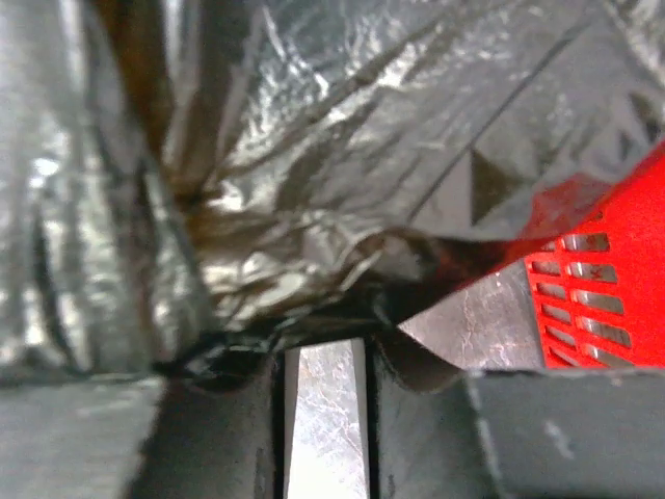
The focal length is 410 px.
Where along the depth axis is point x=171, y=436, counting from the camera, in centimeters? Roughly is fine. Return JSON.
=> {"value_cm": 3}
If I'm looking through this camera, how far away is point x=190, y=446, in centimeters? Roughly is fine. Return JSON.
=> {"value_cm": 3}
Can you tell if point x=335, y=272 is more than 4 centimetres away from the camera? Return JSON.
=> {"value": true}
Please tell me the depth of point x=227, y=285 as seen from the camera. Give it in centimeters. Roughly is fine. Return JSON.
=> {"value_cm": 7}
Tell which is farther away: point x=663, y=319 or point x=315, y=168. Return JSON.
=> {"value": "point x=663, y=319"}
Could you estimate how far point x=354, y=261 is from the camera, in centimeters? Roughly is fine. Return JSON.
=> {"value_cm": 7}
